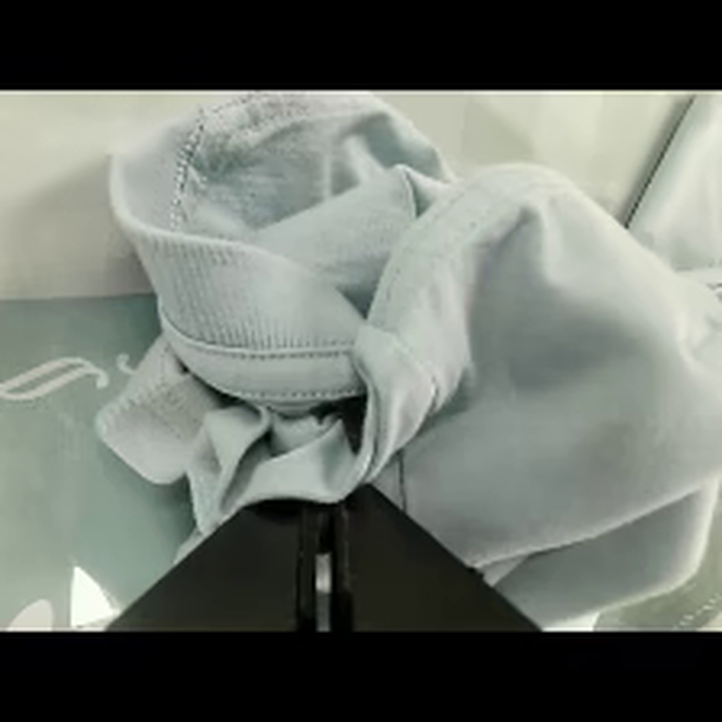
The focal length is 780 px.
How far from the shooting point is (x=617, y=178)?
1.063 ft

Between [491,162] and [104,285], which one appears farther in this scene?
[491,162]

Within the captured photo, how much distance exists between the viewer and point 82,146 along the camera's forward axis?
175mm

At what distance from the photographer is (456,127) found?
0.254 m

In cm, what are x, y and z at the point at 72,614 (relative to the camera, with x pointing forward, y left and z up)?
(20.3, 6.9, -6.3)

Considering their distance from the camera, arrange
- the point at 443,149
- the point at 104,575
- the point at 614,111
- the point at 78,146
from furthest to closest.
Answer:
the point at 614,111 > the point at 443,149 > the point at 104,575 > the point at 78,146

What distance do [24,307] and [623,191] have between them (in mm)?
256

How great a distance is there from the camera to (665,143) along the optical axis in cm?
34.1

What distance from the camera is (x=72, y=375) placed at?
0.187 meters

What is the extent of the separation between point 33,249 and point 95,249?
14mm

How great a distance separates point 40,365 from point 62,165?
4.6cm

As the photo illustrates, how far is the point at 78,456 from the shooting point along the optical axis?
193 mm

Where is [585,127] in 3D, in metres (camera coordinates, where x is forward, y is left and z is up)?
(0.299, -0.096, 0.095)

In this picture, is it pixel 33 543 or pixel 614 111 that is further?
pixel 614 111

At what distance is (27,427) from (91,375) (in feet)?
0.063

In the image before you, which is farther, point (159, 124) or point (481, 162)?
point (481, 162)

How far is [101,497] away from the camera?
200mm

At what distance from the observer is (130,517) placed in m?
0.207

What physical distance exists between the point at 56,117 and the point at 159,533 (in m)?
0.111

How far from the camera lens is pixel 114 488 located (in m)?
0.202

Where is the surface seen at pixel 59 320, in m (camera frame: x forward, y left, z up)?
(0.182, 0.065, 0.012)

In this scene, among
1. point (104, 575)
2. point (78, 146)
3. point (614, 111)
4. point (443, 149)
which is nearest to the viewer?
point (78, 146)

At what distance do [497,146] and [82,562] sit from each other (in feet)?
0.624
